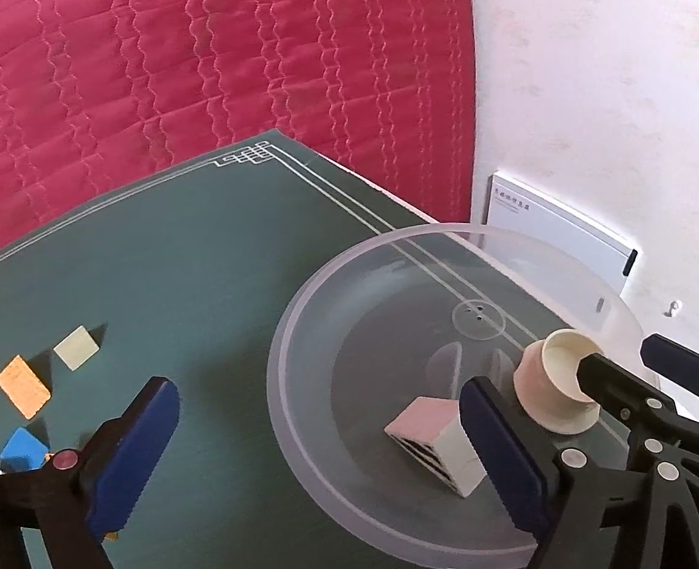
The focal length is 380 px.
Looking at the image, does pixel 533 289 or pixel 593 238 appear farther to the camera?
pixel 593 238

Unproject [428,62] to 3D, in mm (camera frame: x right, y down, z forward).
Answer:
(162, -432, 637)

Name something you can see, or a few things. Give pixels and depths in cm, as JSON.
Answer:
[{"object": "pink-and-white block", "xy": [433, 434], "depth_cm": 16.1}, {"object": "red quilt", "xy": [137, 58], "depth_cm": 37.6}, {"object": "orange tile", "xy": [22, 387], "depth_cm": 19.0}, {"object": "cream tile", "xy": [77, 347], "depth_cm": 22.1}]

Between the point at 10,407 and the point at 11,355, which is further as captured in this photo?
the point at 11,355

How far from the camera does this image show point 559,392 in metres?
0.167

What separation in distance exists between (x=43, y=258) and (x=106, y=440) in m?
0.408

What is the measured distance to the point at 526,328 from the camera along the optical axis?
0.236 m

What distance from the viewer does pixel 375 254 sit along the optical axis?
0.259 m

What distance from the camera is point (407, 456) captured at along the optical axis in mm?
180

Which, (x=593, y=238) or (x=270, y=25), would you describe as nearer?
(x=270, y=25)

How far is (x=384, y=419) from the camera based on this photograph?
0.197 metres

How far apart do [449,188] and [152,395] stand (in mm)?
861

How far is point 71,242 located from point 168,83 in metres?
0.254

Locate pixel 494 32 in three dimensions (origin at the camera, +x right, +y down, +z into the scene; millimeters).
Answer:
(327, -538, 640)

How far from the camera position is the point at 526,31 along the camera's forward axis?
1.909 feet

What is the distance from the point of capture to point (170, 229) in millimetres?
355

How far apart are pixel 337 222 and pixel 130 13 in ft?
1.312

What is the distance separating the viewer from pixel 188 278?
29.5 centimetres
